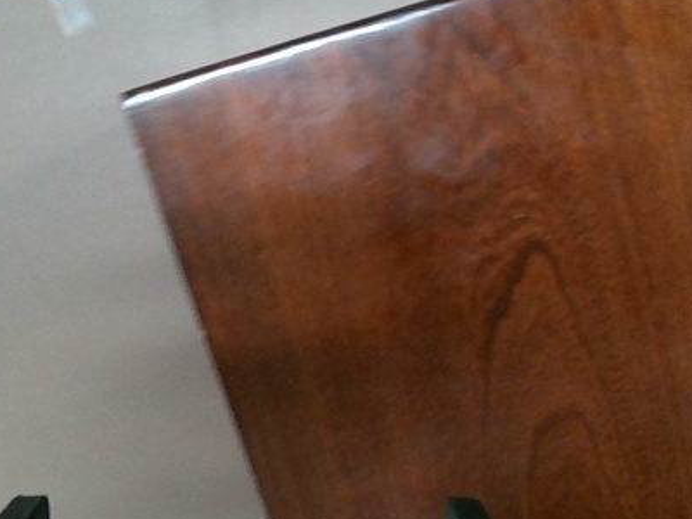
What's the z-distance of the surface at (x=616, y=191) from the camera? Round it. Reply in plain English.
In camera coordinates, the surface at (x=616, y=191) has a depth of 12 in.
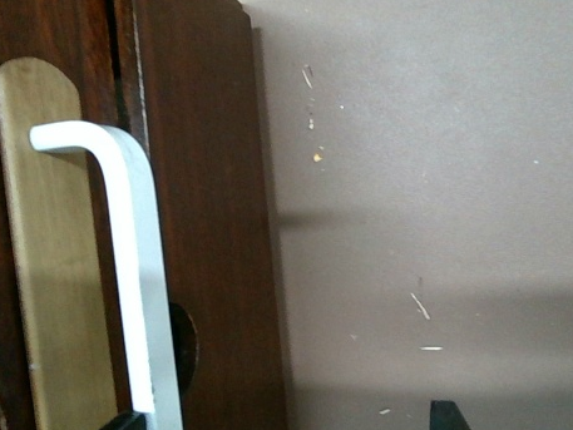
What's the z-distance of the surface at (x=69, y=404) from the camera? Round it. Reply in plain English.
In camera coordinates, the surface at (x=69, y=404) has a depth of 6 in.
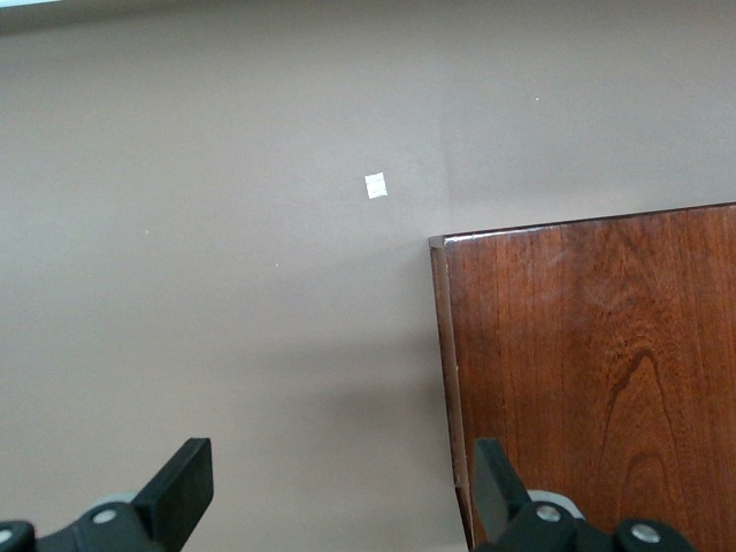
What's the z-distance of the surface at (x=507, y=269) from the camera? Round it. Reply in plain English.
In camera coordinates, the surface at (x=507, y=269) has a depth of 14 in.
